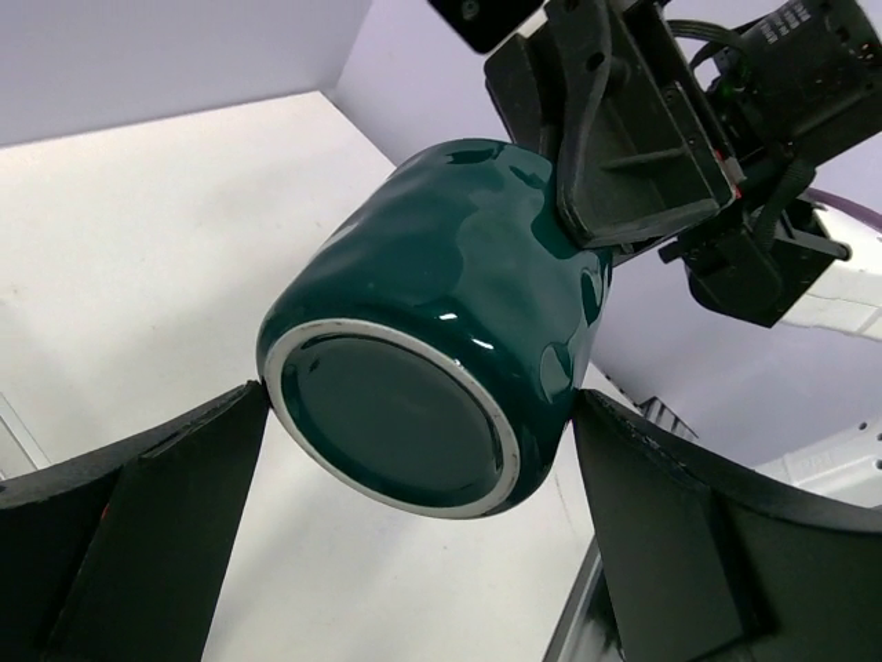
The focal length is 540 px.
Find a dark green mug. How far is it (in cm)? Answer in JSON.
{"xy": [423, 350], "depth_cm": 11.2}
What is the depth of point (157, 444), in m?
0.099
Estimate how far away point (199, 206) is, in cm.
58.2
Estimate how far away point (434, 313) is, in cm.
11.0
